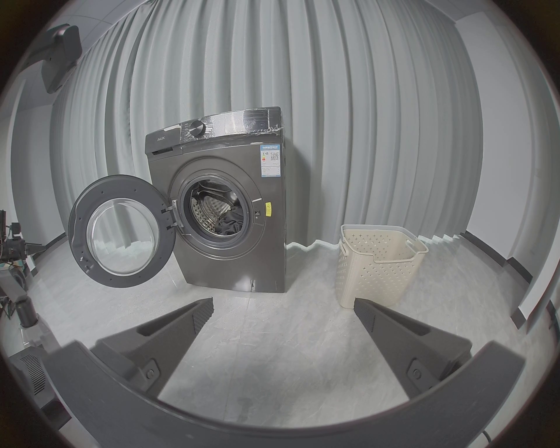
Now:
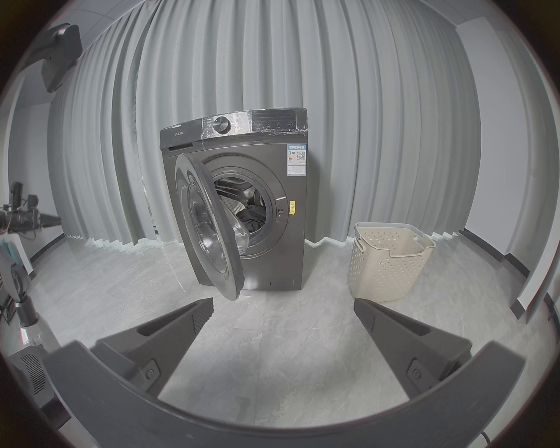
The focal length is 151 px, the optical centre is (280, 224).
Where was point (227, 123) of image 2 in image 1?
[202, 127]
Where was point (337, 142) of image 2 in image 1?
[327, 141]
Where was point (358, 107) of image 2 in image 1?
[348, 104]
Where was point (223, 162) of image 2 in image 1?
[201, 165]
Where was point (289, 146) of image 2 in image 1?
[262, 147]
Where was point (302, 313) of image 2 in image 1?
[282, 316]
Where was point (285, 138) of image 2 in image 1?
[258, 139]
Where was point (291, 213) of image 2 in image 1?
[268, 214]
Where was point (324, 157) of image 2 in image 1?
[314, 159]
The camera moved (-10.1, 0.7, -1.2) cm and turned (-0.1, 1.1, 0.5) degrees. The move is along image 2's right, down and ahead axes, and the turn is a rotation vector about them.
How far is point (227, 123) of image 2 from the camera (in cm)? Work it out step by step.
Match in image 1: (202, 127)
Lens distortion: too large to triangulate
Estimated depth: about 43.7 cm
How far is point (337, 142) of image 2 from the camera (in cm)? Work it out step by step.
Match in image 1: (327, 141)
Lens distortion: too large to triangulate
Estimated depth: about 92.3 cm
